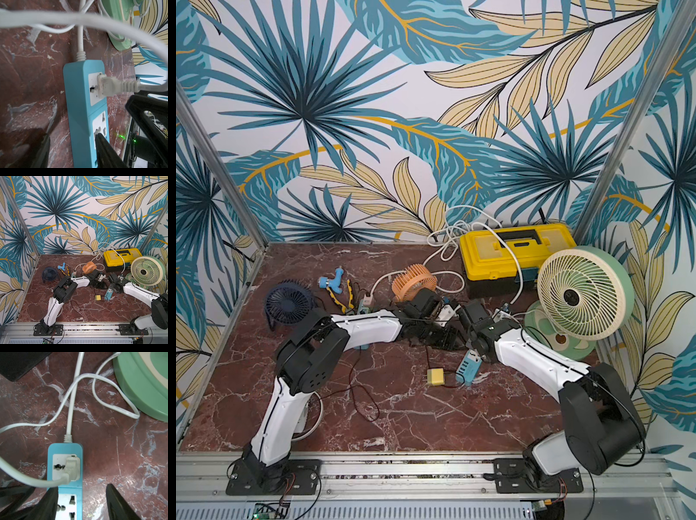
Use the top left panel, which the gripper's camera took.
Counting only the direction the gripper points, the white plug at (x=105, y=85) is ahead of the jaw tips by 36 millimetres.
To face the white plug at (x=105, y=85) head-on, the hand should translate 40 millimetres right and 36 millimetres up.
